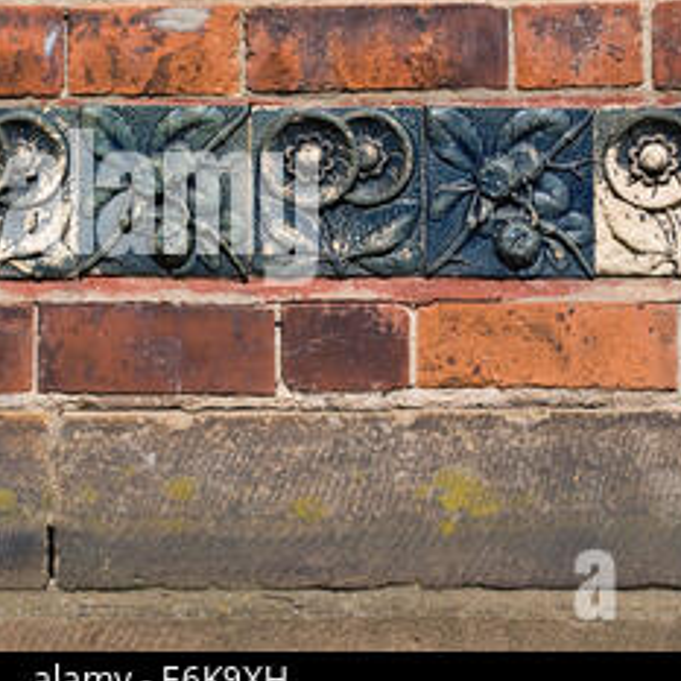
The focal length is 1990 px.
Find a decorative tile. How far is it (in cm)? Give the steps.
Pixel: (510, 191)
Edge pixels: (477, 109), (542, 276)
Size in pixels = sqrt((542 - 477)^2 + (276 - 109)^2) = 179 px
Physical size ≈ 15.7 cm
Depth = focal length * physical size / size in pixels = 1990 * 15.7 / 179 = 174.5 cm
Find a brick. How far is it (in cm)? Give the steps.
Pixel: (375, 48)
Edge pixels: (249, 51), (507, 45)
Size in pixels = sqrt((507 - 249)^2 + (51 - 45)^2) = 258 px
Physical size ≈ 22.6 cm
Depth = focal length * physical size / size in pixels = 1990 * 22.6 / 258 = 174.3 cm
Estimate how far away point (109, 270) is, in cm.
175.6
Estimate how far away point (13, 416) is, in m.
1.75
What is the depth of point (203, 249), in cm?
175.1
